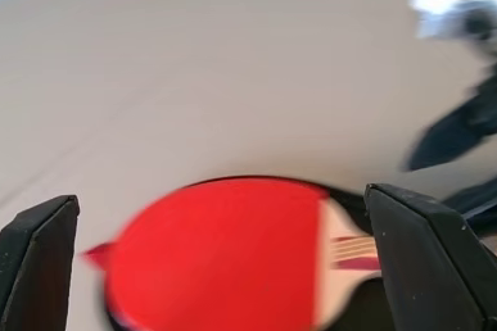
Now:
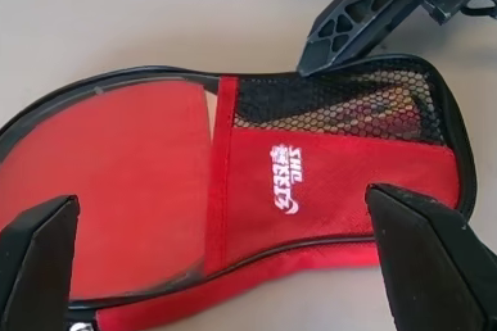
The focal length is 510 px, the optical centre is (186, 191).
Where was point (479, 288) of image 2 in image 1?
on the gripper
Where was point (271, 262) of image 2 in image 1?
out of view
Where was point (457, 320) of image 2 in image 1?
on the gripper
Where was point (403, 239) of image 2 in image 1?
on the gripper
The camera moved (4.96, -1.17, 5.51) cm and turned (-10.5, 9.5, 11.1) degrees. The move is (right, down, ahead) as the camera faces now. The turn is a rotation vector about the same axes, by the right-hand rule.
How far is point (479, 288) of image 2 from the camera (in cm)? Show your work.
Match in image 1: it moves with the camera, so can't triangulate
Estimated depth ≈ 8.0 cm
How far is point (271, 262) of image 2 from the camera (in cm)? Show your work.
Match in image 1: out of view, so can't triangulate
Estimated depth ≈ 23.2 cm
